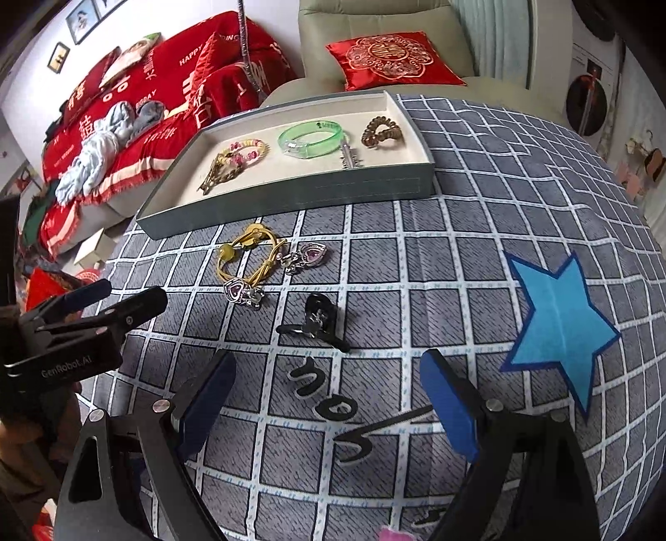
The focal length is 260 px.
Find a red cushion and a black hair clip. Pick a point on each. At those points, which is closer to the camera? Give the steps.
Red cushion: pixel (373, 68), depth ~ 59.2 cm
Black hair clip: pixel (320, 311), depth ~ 14.2 cm
Compare the depths: 14.2 < 59.2
Closer to the camera: black hair clip
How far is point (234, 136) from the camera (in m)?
0.33
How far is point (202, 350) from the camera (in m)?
0.16
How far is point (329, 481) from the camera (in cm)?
10.5
